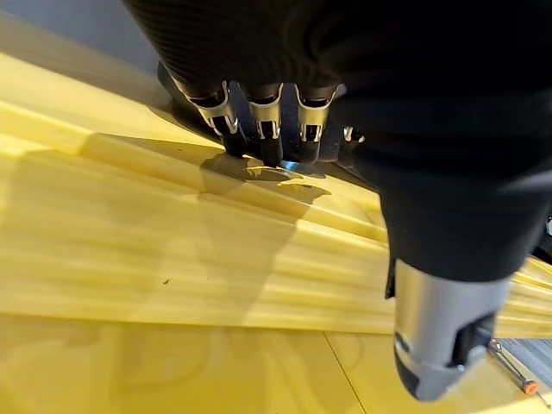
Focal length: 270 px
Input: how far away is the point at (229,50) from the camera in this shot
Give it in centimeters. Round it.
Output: 7cm
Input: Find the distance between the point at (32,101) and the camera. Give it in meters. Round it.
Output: 0.11m
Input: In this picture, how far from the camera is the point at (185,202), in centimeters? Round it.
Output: 10cm
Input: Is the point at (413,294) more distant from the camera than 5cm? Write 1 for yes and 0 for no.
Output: 1
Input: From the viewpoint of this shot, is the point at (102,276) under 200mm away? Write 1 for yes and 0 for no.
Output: 1
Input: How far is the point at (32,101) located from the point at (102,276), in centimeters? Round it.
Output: 8cm
